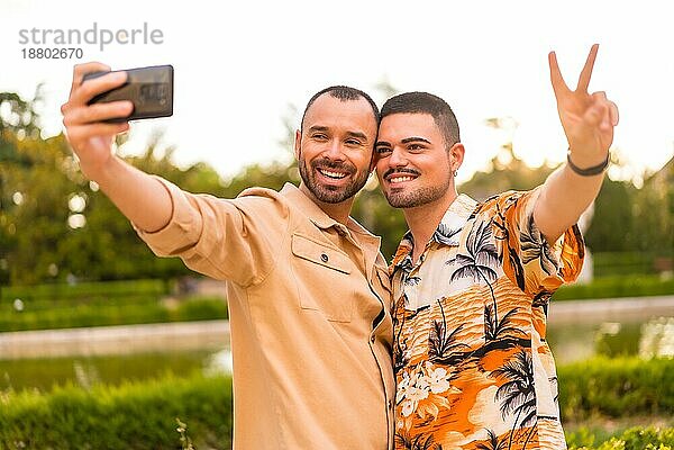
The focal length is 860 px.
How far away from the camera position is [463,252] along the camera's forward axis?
7.26ft

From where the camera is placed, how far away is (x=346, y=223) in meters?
2.45

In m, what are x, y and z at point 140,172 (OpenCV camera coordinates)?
(-0.39, -0.10, 1.69)

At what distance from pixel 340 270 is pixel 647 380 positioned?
16.3 ft

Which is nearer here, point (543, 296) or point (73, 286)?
point (543, 296)

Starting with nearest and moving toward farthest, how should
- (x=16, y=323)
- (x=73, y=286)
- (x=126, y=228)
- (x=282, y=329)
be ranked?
(x=282, y=329), (x=16, y=323), (x=73, y=286), (x=126, y=228)

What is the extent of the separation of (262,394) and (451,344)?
1.59 feet

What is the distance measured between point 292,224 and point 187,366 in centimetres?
949

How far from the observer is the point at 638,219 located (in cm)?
2373

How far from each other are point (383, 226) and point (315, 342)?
20406mm

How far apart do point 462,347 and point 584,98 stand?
714 mm

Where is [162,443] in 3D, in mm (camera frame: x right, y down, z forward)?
(-1128, 1411, 5555)

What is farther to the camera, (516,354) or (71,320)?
(71,320)

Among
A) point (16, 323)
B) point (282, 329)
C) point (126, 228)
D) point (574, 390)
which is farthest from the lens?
point (126, 228)

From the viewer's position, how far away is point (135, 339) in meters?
14.2

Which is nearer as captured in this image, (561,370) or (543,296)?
(543,296)

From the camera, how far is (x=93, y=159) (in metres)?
1.57

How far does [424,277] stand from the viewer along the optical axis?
2277 mm

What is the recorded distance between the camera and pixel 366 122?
2.36 meters

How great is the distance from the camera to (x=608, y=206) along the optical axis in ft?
78.0

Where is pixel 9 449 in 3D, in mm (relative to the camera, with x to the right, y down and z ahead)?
(-1996, 1366, 5242)

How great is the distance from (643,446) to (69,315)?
12355 mm

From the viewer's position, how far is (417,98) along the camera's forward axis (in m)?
2.41
